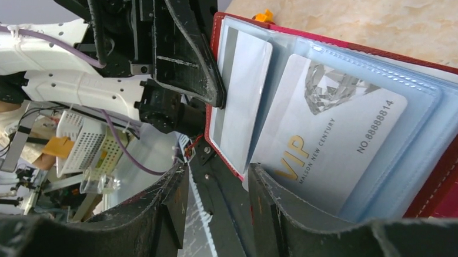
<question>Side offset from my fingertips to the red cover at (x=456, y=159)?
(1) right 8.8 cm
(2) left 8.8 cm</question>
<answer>1</answer>
